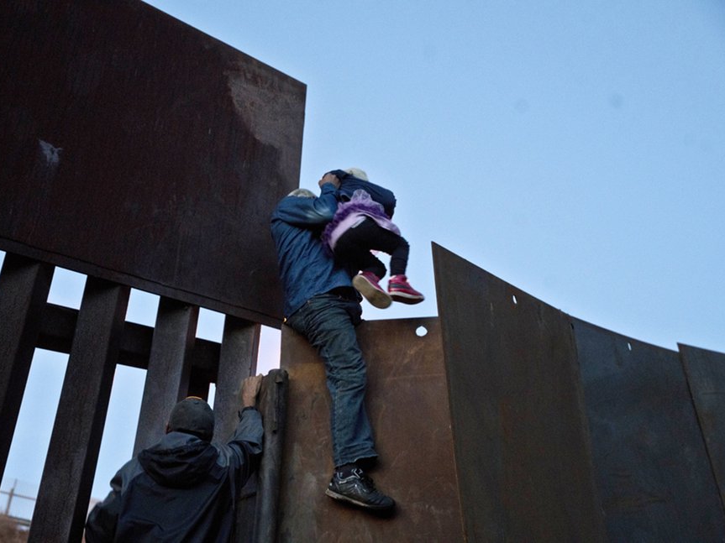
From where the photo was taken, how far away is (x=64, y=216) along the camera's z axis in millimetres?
3933

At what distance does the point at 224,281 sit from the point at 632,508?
274cm

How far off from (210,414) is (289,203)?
1392 mm

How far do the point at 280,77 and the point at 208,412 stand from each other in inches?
113

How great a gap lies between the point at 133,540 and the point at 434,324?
1.80m

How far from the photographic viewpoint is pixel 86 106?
14.1 ft

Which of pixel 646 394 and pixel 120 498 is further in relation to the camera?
pixel 646 394

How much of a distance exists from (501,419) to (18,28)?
3496mm

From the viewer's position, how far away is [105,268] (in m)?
3.95

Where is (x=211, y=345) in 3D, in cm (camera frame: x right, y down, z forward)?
(-91, 44, 436)

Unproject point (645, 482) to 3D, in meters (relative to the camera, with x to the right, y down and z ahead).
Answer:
(1.72, 1.28, 4.47)

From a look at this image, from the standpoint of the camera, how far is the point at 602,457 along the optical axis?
4.27 metres

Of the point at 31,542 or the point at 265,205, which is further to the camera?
the point at 265,205

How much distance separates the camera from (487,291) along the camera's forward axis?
3716 mm

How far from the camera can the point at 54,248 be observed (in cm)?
382

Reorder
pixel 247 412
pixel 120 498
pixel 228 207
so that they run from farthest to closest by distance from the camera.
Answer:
1. pixel 228 207
2. pixel 247 412
3. pixel 120 498

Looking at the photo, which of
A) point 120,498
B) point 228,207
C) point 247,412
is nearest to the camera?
point 120,498

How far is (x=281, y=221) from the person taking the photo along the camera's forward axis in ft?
14.1

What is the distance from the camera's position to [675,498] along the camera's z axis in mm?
4562

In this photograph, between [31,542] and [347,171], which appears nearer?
[31,542]

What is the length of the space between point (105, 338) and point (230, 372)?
760 mm

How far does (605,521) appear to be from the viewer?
400 cm

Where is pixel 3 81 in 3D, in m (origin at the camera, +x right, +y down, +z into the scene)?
(-2.02, -1.07, 4.07)
